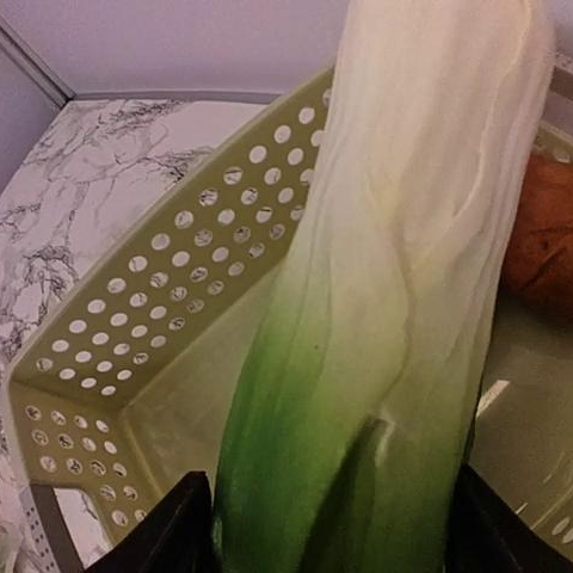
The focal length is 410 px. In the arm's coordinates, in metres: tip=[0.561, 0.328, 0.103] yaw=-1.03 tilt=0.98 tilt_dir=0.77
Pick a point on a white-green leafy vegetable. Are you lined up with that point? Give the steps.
White-green leafy vegetable: pixel (357, 394)
Where the gripper would land if lowered straight down: (322, 492)
Offset right in the picture ≈ 0.017 m
Offset up in the picture ≈ 0.019 m
Picture right, in the arm's axes = (cos(yaw), sin(yaw)) = (cos(-1.03), sin(-1.03)) = (0.515, -0.857)
Picture up, in the arm's axes = (-sin(yaw), cos(yaw)) = (0.857, 0.515)
Move = offset right × picture right + offset up × picture up = 0.017 × (0.515, -0.857) + 0.019 × (0.857, 0.515) = (0.025, -0.005) m
Target = tip + move = (0.561, 0.328) + (0.025, -0.005) = (0.586, 0.323) m
Distance to move = √(0.025² + (-0.005)²) = 0.025 m
Lined up (within 0.02 m)? 0.025 ≥ 0.02, so no
